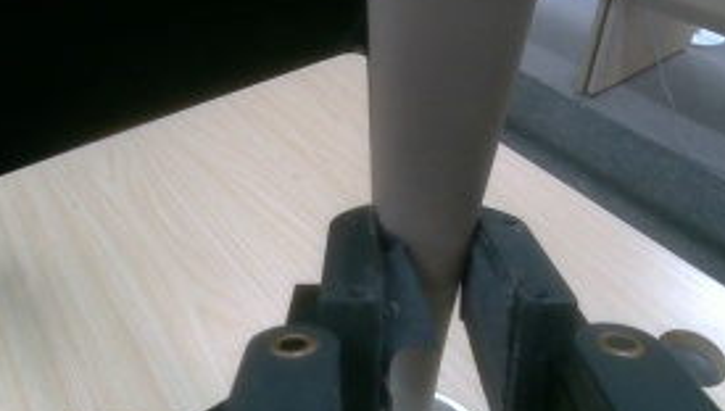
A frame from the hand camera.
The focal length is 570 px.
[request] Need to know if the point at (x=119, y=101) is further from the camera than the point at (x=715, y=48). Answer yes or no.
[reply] No
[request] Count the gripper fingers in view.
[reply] Two fingers.
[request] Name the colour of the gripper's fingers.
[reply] The gripper's fingers are dark, a blackish blue-grey.
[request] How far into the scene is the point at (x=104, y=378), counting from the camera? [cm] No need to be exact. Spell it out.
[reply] Forty-one centimetres
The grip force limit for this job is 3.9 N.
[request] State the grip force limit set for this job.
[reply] The grip force limit is 3.9 N.
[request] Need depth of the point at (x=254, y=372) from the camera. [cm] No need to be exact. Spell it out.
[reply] Seven centimetres
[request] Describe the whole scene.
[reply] A two-fingered gripper is closed around a smooth grey cylindrical object above a light wood-grain tabletop. The area beyond the table's far left edge is very dark, while a grey floor and part of some pale furniture show at the upper right.
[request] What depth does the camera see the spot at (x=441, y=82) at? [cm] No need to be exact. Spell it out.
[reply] Seven centimetres
